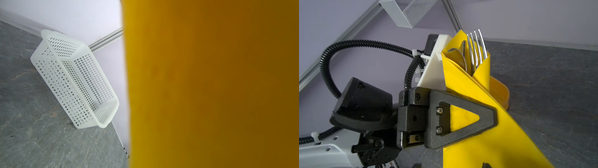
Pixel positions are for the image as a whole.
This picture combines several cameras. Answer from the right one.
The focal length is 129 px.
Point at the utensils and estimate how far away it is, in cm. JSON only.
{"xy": [472, 54], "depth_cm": 15.6}
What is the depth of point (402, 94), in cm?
15.1
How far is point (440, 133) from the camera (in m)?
0.146
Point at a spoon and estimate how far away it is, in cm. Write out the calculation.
Pixel: (459, 56)
Endpoints: (448, 50), (465, 62)
Size in the image = sqrt((465 - 448)**2 + (62 - 50)**2) = 21 px
Real size ~ 2.5 cm
Distance from the camera = focal length * real size / size in the image = 129 * 2.5 / 21 = 15.4 cm
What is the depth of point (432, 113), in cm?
15.1
